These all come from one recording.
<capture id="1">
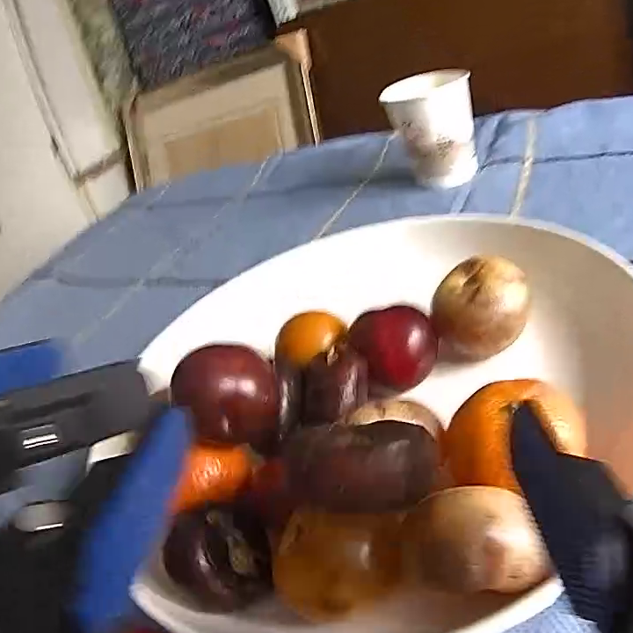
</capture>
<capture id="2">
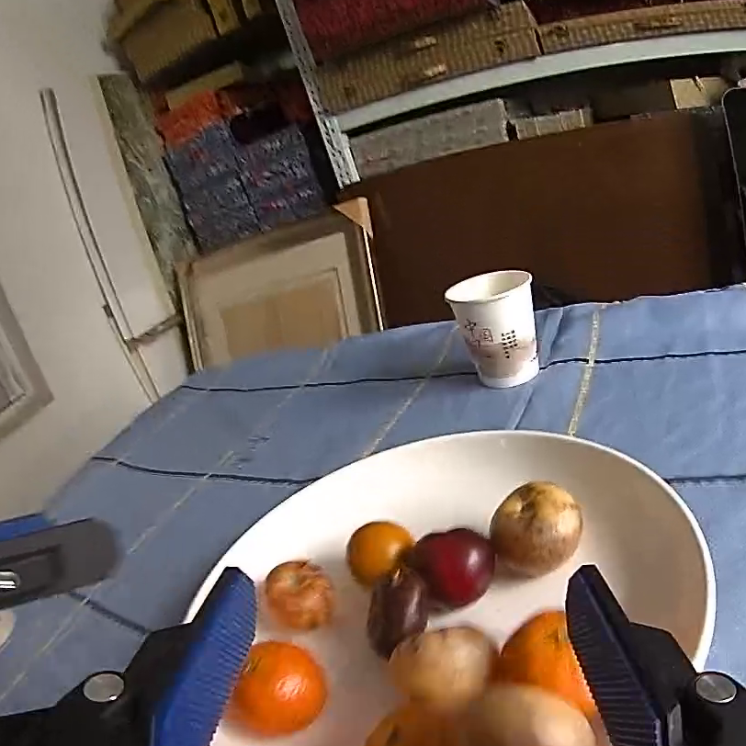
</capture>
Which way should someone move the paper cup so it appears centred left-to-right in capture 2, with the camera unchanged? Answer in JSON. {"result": "left"}
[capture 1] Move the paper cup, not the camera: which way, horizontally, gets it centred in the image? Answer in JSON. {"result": "left"}
